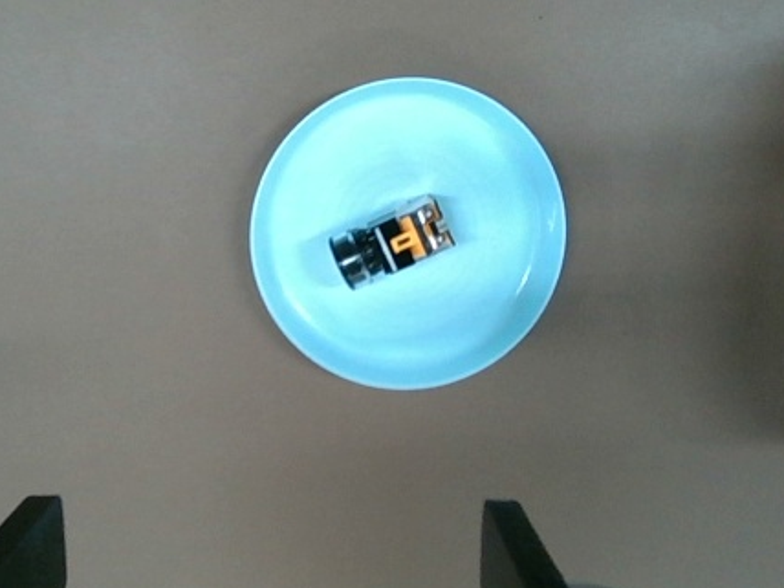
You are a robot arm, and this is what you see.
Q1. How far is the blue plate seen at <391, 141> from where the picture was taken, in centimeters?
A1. Estimated at 42.1 centimeters.

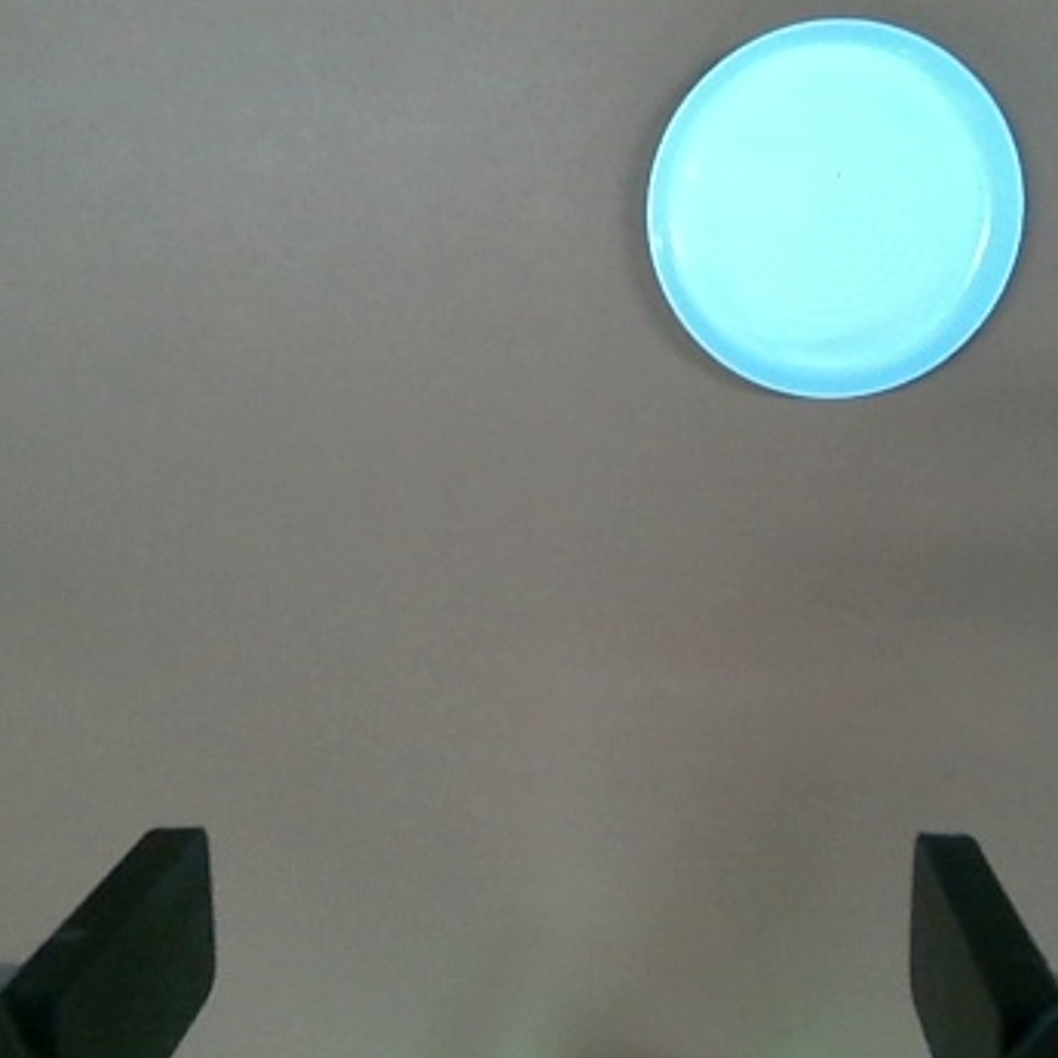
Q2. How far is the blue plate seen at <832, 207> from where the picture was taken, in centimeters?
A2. Estimated at 60.4 centimeters.

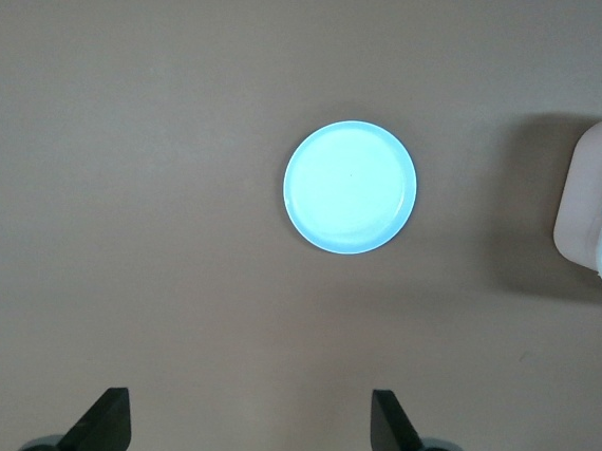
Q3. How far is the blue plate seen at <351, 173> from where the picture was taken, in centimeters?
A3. Estimated at 58.6 centimeters.

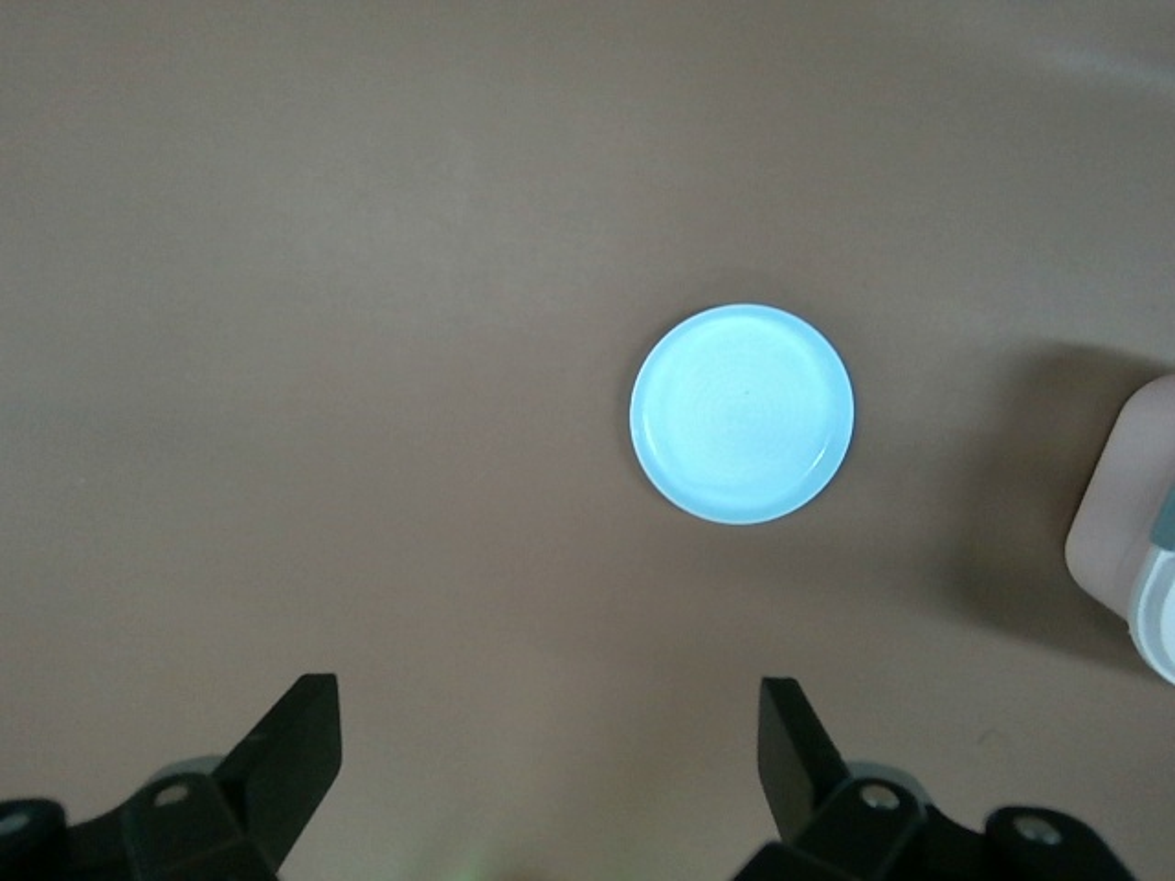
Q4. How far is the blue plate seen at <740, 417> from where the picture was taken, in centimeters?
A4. Estimated at 61.3 centimeters.

